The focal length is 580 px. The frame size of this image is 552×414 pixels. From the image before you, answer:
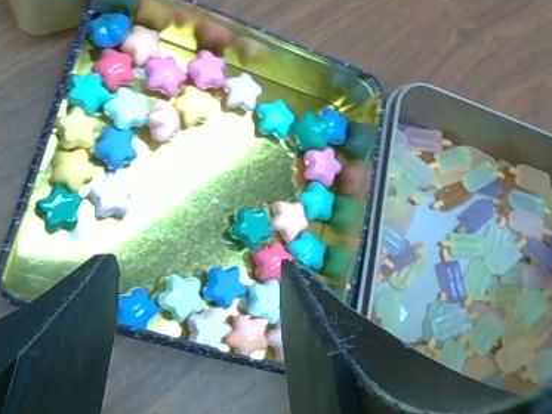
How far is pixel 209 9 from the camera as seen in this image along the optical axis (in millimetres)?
301

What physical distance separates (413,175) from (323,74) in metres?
0.097

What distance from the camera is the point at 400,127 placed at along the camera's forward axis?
388mm

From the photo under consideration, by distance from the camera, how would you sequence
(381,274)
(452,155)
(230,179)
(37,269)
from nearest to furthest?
(37,269)
(230,179)
(381,274)
(452,155)

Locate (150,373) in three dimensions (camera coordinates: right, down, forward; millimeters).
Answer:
(-67, 88, 305)

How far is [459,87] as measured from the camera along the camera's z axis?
430mm

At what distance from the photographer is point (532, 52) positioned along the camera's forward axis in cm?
46.8

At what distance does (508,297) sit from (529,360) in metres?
0.041

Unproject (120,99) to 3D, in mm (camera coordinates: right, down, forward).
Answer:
(-85, -59, 306)

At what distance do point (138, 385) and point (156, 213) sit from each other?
0.091m

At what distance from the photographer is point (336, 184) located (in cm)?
35.6

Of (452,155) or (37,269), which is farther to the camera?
(452,155)

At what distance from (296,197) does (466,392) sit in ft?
0.924

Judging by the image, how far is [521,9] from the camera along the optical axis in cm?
47.3

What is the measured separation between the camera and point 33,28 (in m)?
0.303

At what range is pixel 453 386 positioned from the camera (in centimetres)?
7.4

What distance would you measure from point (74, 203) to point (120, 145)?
3.9cm

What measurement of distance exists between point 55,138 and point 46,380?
231mm

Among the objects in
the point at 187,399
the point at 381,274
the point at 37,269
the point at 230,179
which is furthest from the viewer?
the point at 381,274

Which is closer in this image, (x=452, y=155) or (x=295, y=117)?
(x=295, y=117)

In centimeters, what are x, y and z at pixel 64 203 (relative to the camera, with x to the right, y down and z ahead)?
(-10.7, -0.2, 28.3)

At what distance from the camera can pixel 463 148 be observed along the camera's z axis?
16.00 inches

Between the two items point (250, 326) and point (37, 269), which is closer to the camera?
point (37, 269)
